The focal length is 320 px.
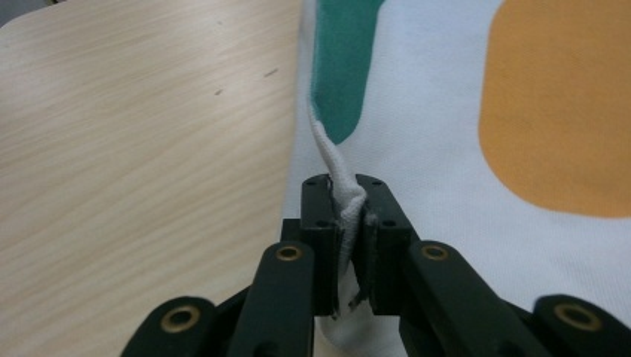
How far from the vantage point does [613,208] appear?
13.0 centimetres

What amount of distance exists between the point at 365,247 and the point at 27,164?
0.212 m

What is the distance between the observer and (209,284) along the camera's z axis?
0.138 m

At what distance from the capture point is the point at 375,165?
0.535ft

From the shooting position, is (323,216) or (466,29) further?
(466,29)

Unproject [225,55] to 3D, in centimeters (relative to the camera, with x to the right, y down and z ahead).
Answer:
(-6.1, -8.4, 21.9)

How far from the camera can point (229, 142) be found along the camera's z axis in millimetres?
180

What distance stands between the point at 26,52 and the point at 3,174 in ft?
0.410

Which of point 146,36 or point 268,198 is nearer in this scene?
point 268,198

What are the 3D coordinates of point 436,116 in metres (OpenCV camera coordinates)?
(0.065, -0.034, 0.174)

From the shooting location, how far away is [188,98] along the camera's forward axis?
201 mm

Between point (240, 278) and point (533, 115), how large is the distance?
0.552 feet

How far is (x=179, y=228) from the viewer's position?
0.510 ft

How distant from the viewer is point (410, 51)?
7.87 inches

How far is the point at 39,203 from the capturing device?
0.569 ft

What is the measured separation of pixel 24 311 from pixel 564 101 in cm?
28.0

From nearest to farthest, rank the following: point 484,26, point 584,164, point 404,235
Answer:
point 404,235, point 584,164, point 484,26

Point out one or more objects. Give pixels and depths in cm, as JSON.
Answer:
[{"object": "white fabric", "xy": [343, 195], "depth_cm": 10.2}]
